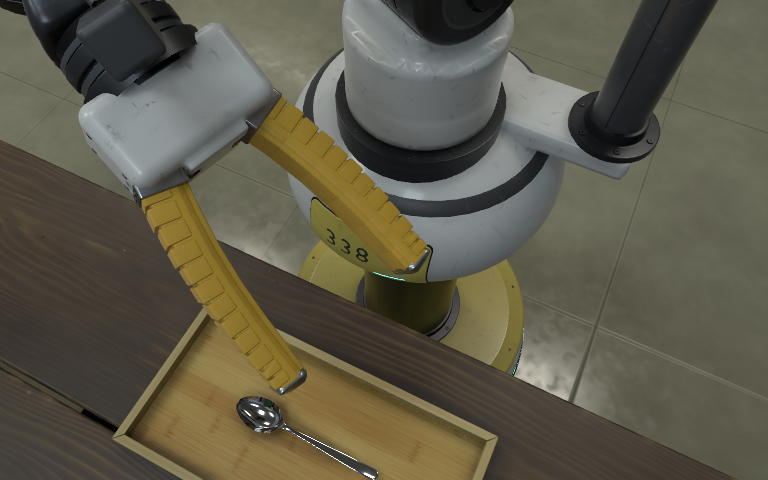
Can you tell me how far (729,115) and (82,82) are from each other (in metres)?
1.866

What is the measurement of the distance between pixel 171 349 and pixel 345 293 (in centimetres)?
57.4

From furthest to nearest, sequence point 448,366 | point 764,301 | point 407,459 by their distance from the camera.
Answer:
1. point 764,301
2. point 448,366
3. point 407,459

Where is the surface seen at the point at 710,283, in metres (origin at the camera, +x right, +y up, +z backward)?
(0.801, -0.107, -1.448)

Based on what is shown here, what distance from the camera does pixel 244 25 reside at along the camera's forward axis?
6.209 feet

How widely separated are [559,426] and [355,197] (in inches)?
13.25

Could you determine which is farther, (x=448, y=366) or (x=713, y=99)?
(x=713, y=99)

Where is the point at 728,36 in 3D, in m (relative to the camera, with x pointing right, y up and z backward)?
(1.104, 0.652, -1.891)

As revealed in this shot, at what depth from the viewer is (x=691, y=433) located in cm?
126.8

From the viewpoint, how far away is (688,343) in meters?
1.370

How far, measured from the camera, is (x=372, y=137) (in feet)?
1.909

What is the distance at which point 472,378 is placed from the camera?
1.833 feet

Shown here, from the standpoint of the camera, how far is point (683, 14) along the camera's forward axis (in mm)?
446

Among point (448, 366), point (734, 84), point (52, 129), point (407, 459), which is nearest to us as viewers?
point (407, 459)

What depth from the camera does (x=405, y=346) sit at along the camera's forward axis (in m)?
0.574

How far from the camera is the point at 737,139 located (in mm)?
1678

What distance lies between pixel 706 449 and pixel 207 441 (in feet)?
3.757

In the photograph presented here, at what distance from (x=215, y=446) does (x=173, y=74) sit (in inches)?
13.92

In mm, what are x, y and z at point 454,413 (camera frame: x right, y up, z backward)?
(65, -159, -542)

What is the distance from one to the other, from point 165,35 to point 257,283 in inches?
14.14

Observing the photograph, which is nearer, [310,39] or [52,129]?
[52,129]

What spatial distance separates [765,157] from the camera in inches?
64.82
